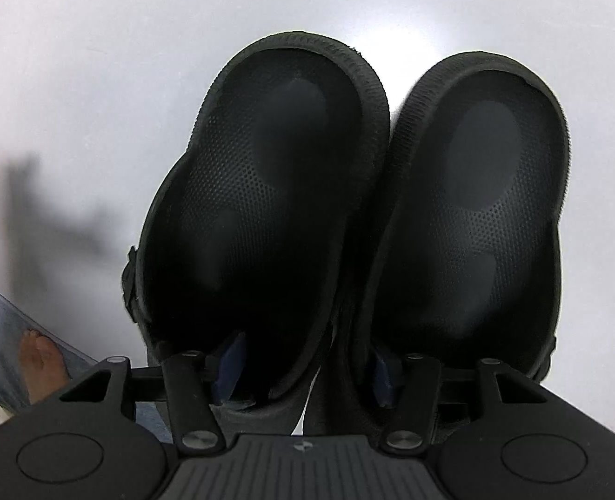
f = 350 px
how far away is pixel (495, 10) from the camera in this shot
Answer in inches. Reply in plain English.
About 5.2 inches from the camera.

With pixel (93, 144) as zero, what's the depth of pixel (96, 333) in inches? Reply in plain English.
Pixel (96, 333) sits 2.8 inches further back.

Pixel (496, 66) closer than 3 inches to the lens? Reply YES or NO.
NO

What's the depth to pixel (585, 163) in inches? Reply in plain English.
6.0 inches from the camera.

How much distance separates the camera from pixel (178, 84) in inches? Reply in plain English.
About 6.9 inches.

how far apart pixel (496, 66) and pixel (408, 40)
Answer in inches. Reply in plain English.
2.4 inches or so.

